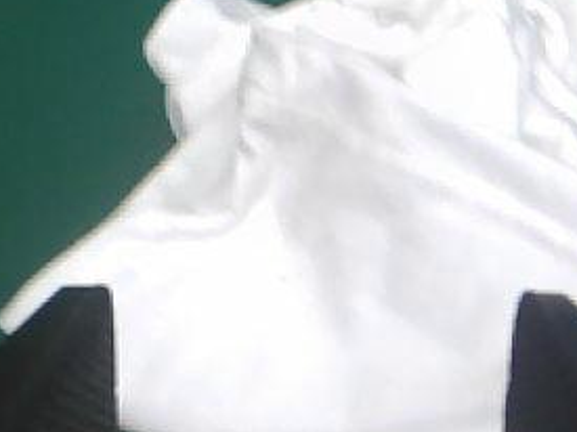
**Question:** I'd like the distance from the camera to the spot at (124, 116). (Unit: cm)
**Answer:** 39 cm

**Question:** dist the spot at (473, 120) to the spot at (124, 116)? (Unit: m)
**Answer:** 0.14 m

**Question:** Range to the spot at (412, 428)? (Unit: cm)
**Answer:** 30 cm

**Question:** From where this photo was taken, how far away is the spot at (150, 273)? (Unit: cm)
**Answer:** 36 cm

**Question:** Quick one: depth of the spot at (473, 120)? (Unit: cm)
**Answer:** 32 cm

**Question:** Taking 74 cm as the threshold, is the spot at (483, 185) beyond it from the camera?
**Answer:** no

